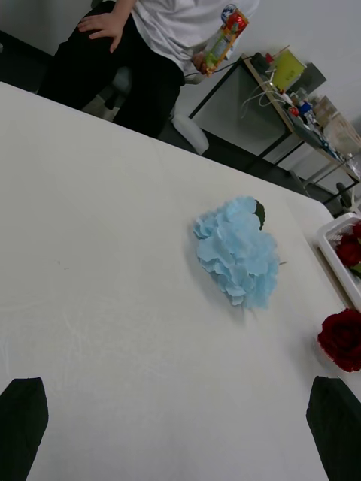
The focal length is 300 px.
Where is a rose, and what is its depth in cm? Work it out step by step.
Location: (344, 340)
Edges: (339, 313), (339, 367)
Apparent size = 367 - 313 = 54 px
Actual size ~ 8.7 cm
Distance from the camera = focal length * actual size / apparent size = 300 * 8.7 / 54 = 48.3 cm
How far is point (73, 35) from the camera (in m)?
1.060
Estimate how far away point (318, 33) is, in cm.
214.8
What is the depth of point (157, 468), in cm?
24.2
